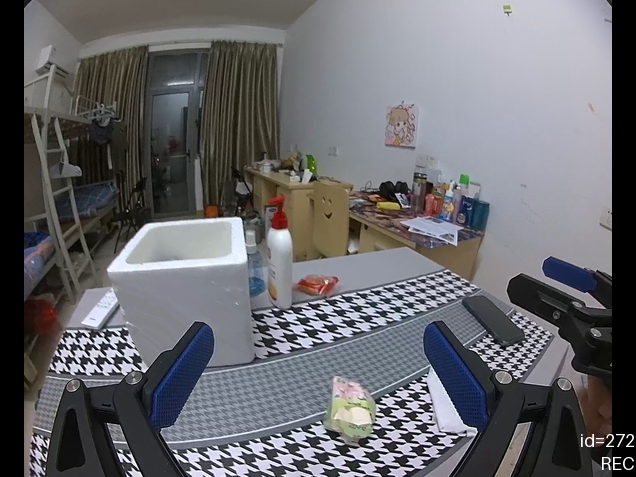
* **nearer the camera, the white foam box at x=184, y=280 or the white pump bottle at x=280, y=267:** the white foam box
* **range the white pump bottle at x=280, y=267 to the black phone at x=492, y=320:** 0.43 meters
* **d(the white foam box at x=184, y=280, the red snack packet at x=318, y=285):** 0.30 meters
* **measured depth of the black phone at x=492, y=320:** 0.40 meters
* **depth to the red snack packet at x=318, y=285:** 0.50 meters
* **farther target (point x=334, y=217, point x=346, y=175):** point x=346, y=175
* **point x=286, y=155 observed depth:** 3.49 meters
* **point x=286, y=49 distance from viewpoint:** 3.14 meters
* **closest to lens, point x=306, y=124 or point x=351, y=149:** point x=351, y=149
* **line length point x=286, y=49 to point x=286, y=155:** 1.80 meters
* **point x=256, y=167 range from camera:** 3.05 meters
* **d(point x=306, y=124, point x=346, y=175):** 1.08 meters
